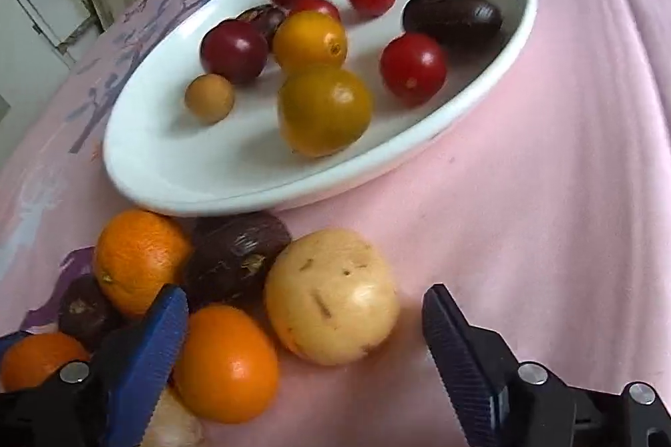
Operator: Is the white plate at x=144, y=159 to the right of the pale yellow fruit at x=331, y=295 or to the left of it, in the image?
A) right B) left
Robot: B)
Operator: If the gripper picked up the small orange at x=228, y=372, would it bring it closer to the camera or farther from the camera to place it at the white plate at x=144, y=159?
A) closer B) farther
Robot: B)
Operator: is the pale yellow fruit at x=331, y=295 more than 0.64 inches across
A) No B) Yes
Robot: B)
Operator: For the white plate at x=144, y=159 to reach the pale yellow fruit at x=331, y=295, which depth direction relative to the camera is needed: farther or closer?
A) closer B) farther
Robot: A)
